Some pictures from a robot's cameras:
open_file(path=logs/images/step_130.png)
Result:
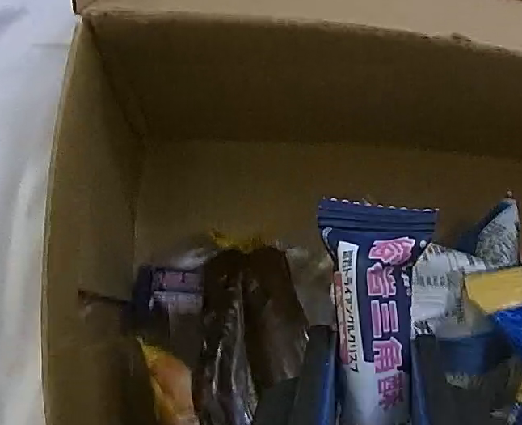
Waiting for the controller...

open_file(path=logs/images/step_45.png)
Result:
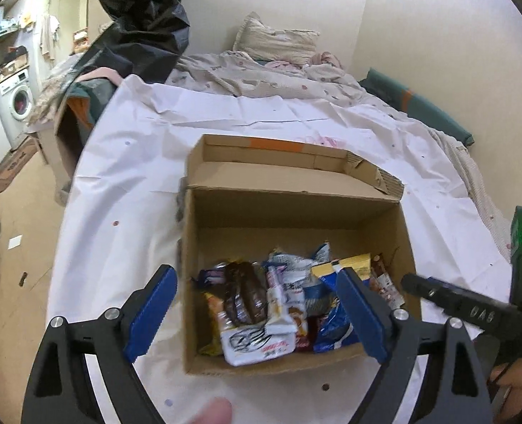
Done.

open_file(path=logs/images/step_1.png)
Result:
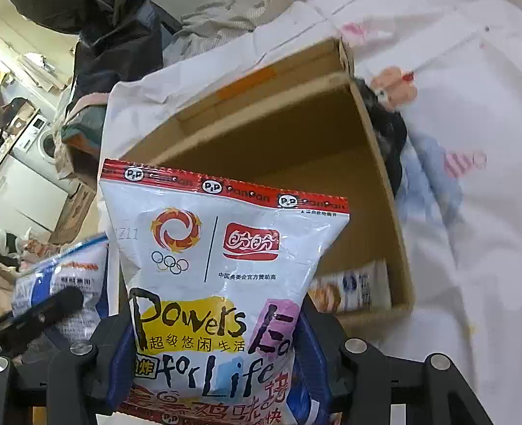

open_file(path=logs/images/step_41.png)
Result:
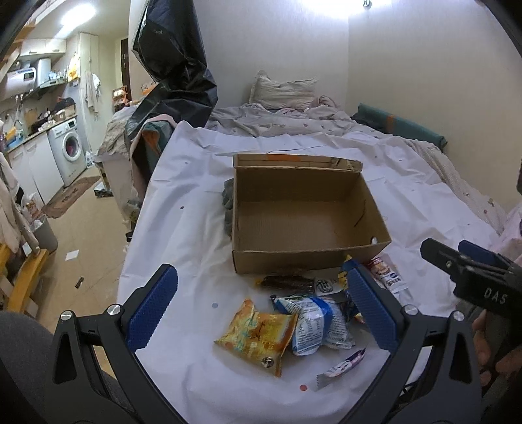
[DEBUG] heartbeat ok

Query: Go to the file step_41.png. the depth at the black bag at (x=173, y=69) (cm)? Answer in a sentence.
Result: The range from the camera to the black bag at (x=173, y=69) is 86.1 cm.
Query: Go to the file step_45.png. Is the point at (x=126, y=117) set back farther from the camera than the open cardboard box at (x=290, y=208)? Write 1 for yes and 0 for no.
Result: 1
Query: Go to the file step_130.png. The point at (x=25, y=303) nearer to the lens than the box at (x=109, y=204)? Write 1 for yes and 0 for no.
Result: 0
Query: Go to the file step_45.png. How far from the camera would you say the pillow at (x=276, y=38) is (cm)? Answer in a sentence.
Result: The camera is separated from the pillow at (x=276, y=38) by 111.6 cm.
